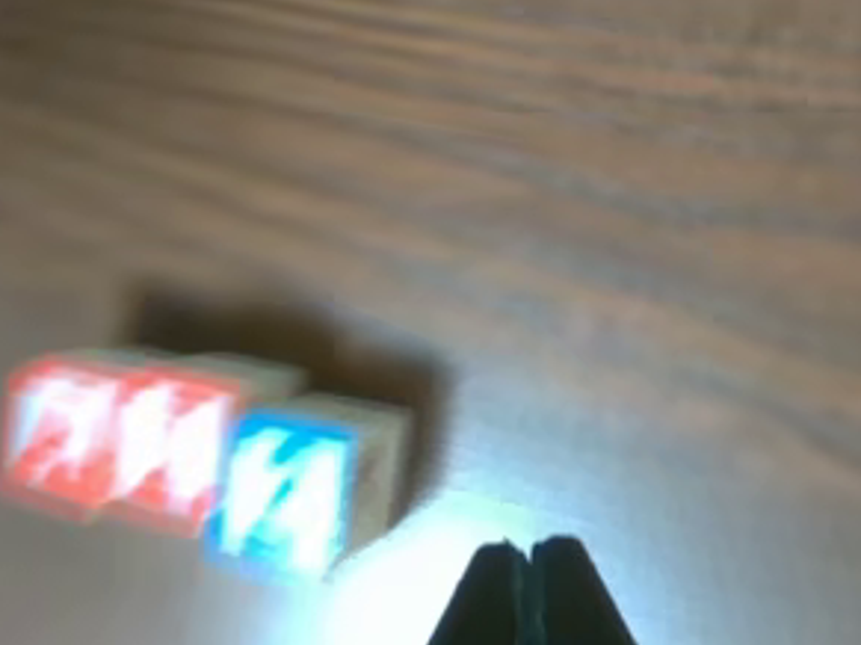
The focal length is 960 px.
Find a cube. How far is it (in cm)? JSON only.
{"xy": [318, 457], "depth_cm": 20.6}
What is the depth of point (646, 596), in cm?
21.5
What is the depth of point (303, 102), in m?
0.244
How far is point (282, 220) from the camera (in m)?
0.246
